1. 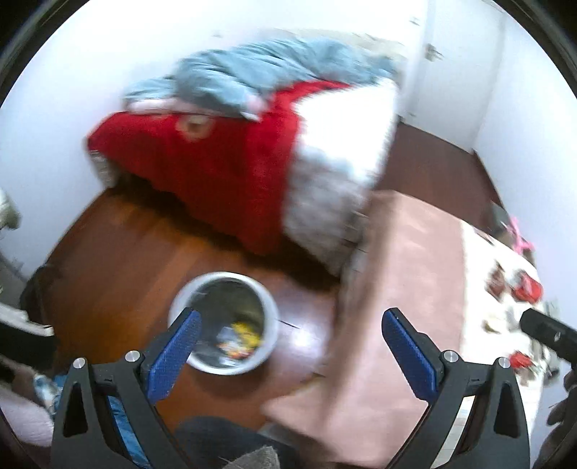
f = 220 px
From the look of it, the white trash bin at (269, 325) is 0.468 m from the camera.
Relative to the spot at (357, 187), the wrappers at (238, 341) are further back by 0.135 m.
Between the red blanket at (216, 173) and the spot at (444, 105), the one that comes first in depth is the red blanket at (216, 173).
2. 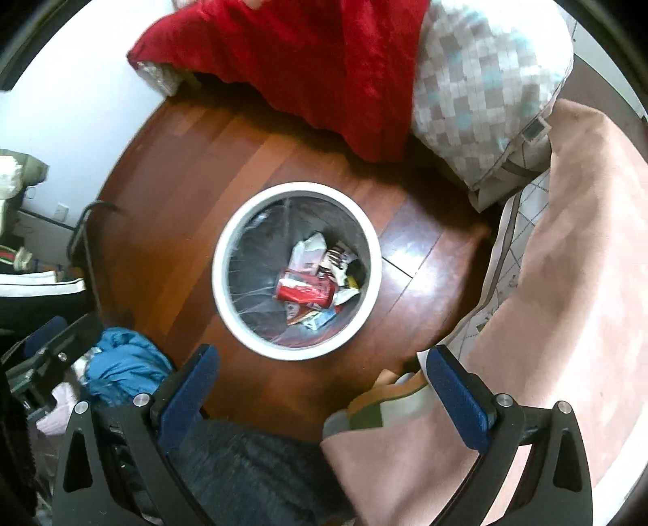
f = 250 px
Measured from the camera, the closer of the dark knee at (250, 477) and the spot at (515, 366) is the spot at (515, 366).
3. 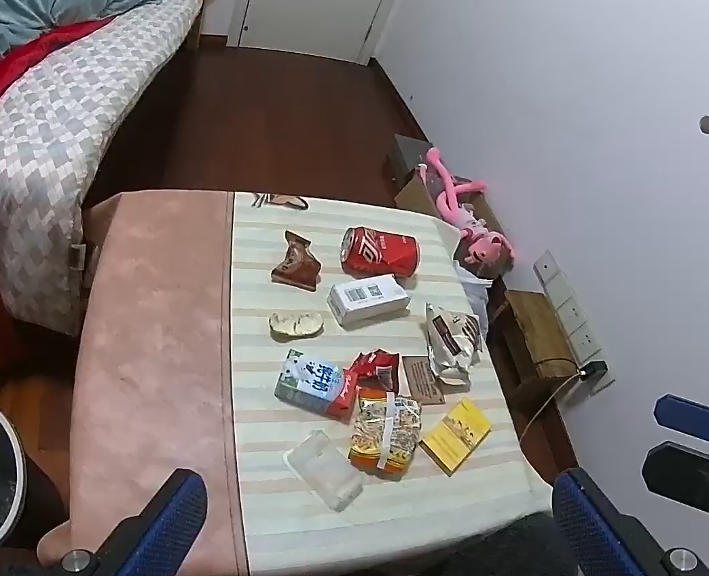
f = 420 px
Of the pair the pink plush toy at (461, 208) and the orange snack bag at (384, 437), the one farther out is the pink plush toy.
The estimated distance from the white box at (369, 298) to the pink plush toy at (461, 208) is 0.887 m.
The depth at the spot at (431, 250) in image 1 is 0.395 m.
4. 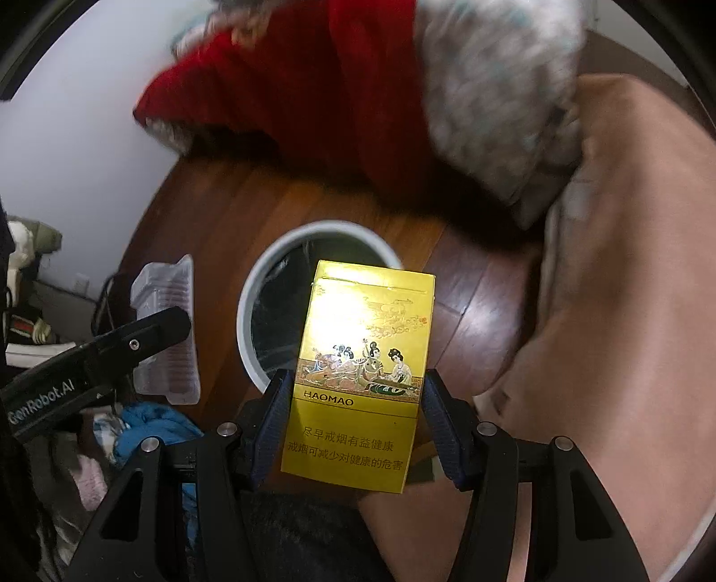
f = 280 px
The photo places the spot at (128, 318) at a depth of 0.974 m.
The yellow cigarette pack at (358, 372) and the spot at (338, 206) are 0.667 m apart.
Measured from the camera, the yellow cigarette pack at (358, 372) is 0.111 m away.
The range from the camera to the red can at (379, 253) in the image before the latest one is 0.611 m.
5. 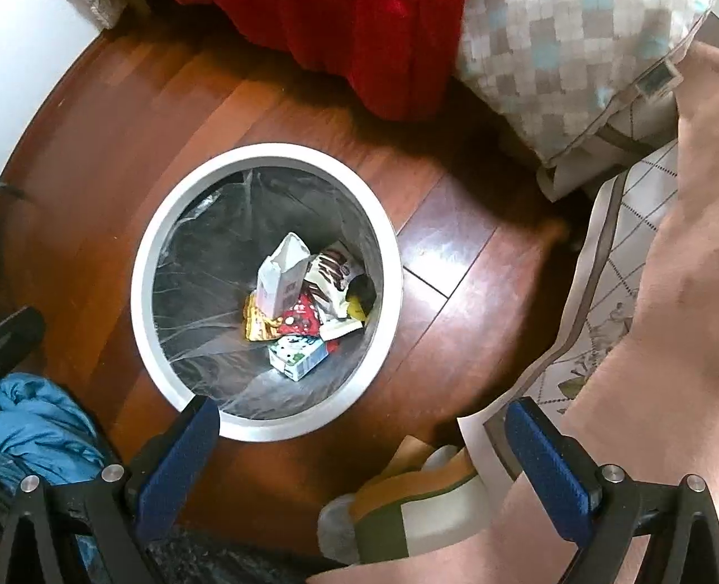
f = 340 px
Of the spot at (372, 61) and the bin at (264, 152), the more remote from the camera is the spot at (372, 61).
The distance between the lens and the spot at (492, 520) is 0.175 m.
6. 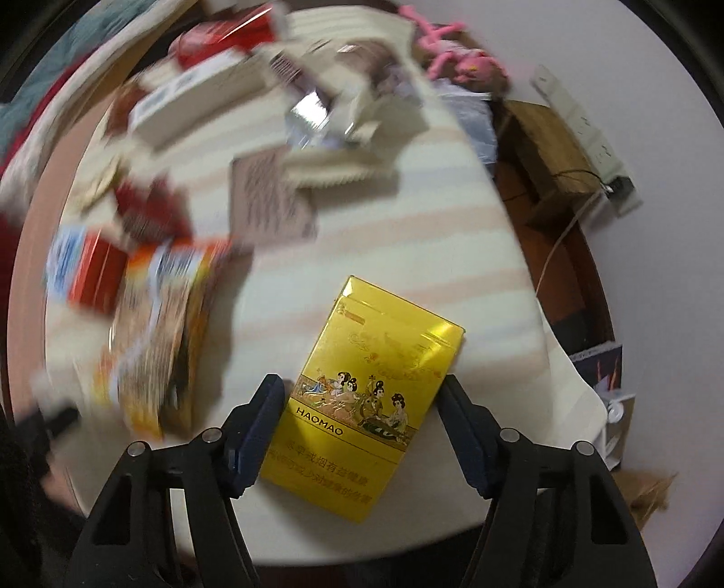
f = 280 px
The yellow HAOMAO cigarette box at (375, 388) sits 0.109 m from the camera.
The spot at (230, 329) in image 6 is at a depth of 0.124 m.
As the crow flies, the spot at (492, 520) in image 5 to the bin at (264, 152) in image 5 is 0.334 m.
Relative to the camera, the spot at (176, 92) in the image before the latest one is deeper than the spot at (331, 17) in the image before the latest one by 0.299 m.
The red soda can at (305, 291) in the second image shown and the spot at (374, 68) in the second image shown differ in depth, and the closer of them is the spot at (374, 68) in the second image shown.
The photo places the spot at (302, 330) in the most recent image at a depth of 0.124 m.
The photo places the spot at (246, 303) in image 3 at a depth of 0.545 m.
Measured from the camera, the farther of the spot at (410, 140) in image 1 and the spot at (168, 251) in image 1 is the spot at (410, 140) in image 1.
